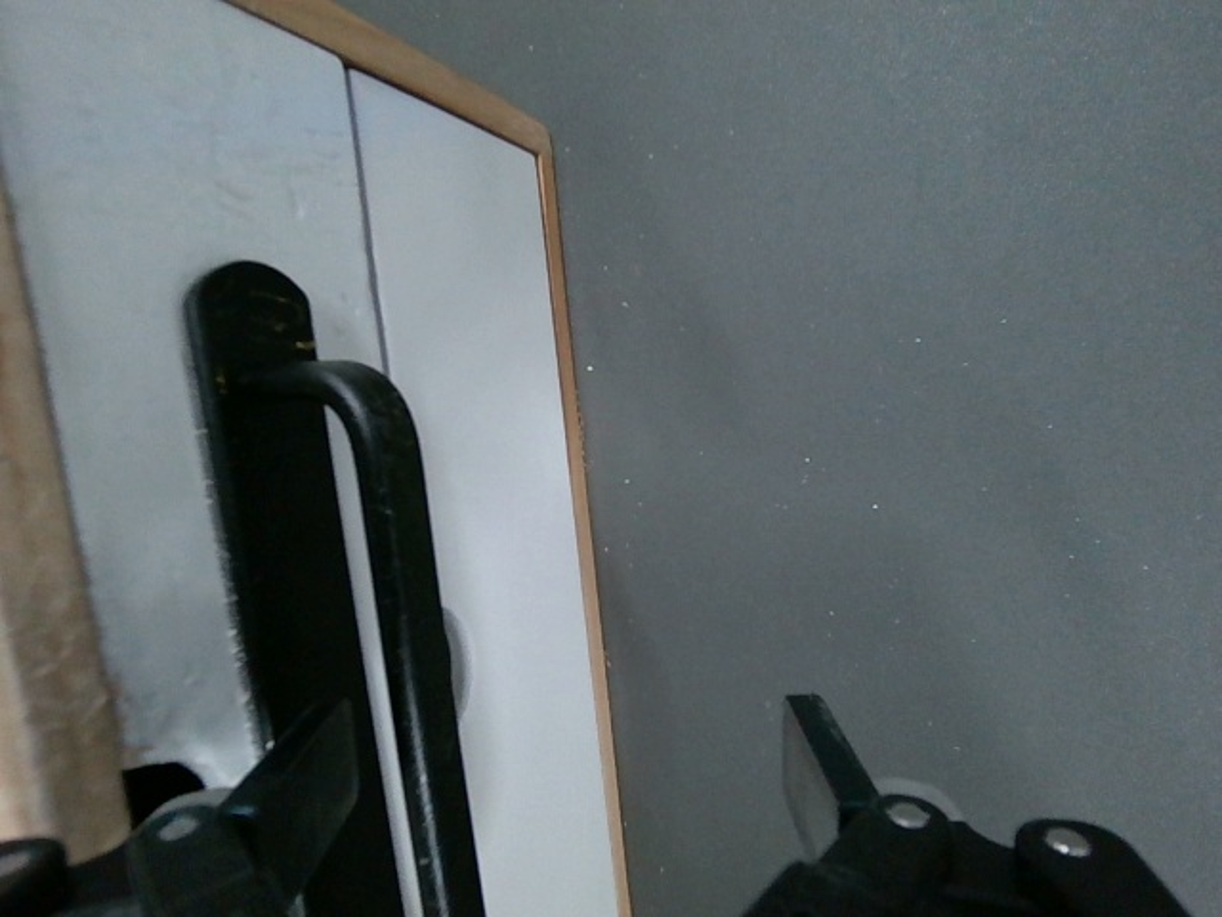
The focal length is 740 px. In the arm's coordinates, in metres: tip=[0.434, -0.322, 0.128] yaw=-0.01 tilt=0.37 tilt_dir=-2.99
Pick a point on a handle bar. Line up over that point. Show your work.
Handle bar: pixel (403, 572)
Spot straight below the gripper: (715, 576)
Offset right in the picture ≈ -0.022 m
Offset up in the picture ≈ 0.045 m
Picture right, in the arm's axes = (cos(yaw), sin(yaw)) = (cos(-0.01), sin(-0.01)) = (1.000, -0.010)
Picture up, in the arm's axes = (-sin(yaw), cos(yaw)) = (0.010, 1.000)
Move = offset right × picture right + offset up × picture up = -0.022 × (1.000, -0.010) + 0.045 × (0.010, 1.000) = (-0.022, 0.045) m
Target = tip + move = (0.434, -0.322) + (-0.022, 0.045) = (0.412, -0.277) m
Length of the move = √((-0.022)² + 0.045²) = 0.050 m
Lined up before moving (within 0.02 m)? 0.050 ≥ 0.02, so no
